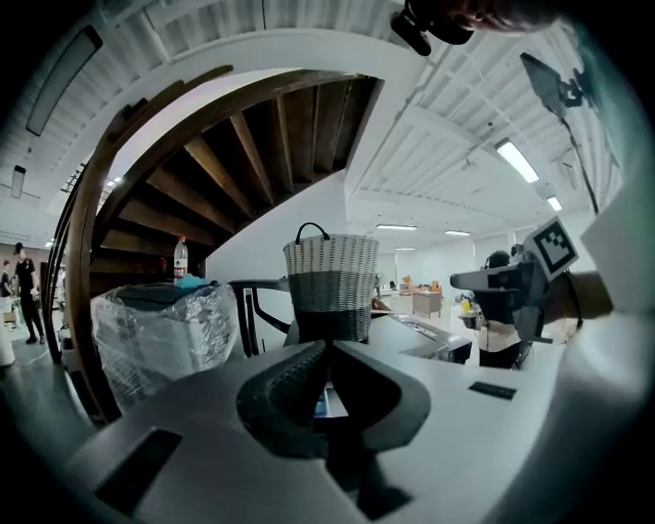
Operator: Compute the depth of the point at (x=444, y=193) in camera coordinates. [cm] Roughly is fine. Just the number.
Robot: 246
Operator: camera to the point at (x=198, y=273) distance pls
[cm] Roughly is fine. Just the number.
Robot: 162
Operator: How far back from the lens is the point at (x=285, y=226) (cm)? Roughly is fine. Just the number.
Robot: 178
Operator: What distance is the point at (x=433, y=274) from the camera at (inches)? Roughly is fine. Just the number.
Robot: 203
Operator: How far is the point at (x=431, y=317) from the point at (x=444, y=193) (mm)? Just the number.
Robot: 3311
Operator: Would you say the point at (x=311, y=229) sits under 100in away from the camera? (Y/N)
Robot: Y.
